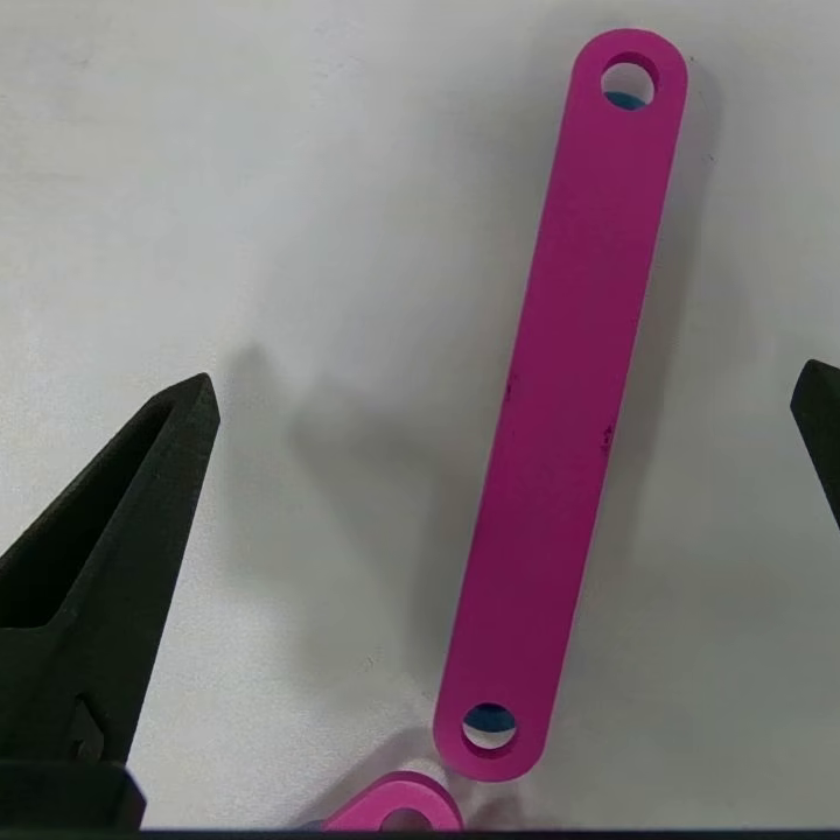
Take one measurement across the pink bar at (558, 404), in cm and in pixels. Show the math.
Physical size ≈ 1.9 cm
Opposite edges: (504, 393), (617, 417)
Apparent size = √((617 - 504)² + (417 - 393)²) = 116 px
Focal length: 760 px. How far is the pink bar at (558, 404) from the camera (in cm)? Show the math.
Distance from the camera = focal length · physical size / apparent size = 760 · 1.9 / 116 = 12.4 cm
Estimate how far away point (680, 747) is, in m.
0.141
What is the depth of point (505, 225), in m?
0.142
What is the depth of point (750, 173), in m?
0.140
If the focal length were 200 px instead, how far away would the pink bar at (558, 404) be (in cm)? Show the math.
Distance from the camera = focal length · physical size / apparent size = 200 · 1.9 / 116 = 3.3 cm
